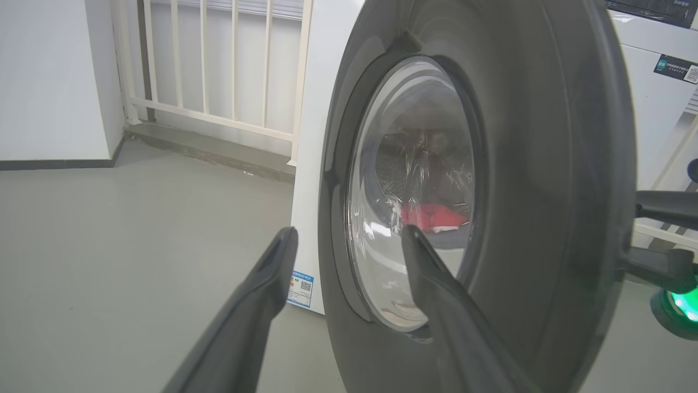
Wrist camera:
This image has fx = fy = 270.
[request] What distance separates the white railing seen at column 204, row 66 from the camera in cm? Number only.
[reply] 129
[request] From the camera's point of view, which is nearer: pixel column 79, row 94 or pixel column 318, row 113?
[reply] pixel column 318, row 113
[request] From where this photo was taken, how far away is pixel column 239, row 72 in cm? Number only.
[reply] 128
[request] How far back from the lens is pixel column 169, row 28 in cm? Number only.
[reply] 125
